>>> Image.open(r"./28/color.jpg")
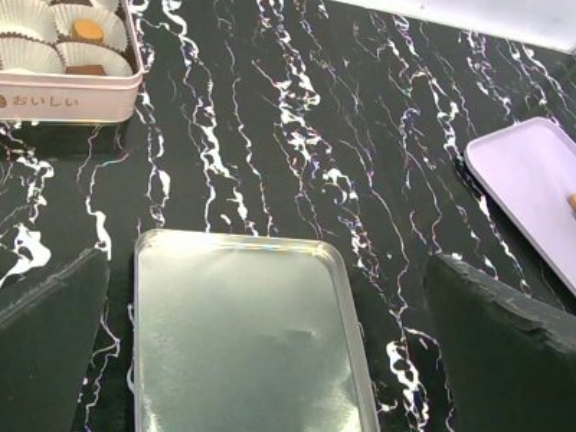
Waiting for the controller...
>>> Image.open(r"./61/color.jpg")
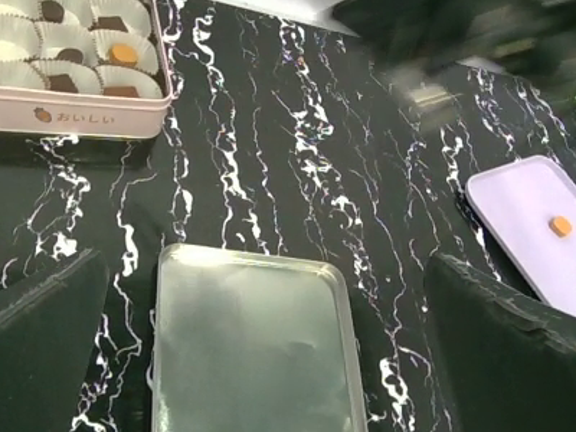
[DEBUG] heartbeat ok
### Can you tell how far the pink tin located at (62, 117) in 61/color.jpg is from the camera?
0.518 metres.

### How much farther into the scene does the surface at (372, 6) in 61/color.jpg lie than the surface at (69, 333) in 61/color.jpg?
0.259 metres.

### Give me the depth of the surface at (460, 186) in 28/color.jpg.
0.657 metres.

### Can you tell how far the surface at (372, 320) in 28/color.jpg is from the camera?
0.502 metres.

